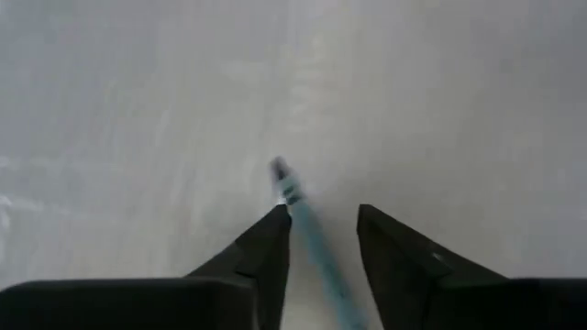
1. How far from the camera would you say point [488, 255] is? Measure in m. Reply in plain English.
The distance between the lens and point [488, 255] is 0.107 metres.
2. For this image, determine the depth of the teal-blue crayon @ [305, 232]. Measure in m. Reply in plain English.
The teal-blue crayon @ [305, 232] is at a depth of 0.117 metres.
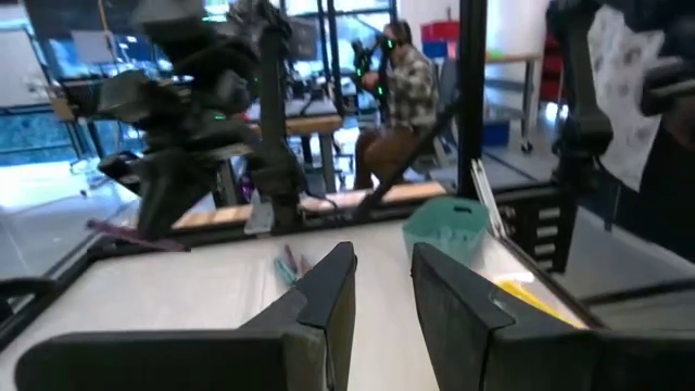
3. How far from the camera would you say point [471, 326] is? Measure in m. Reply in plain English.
The distance between the lens and point [471, 326] is 0.065 metres.
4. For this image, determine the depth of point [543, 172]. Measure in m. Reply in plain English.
Point [543, 172] is at a depth of 2.931 metres.
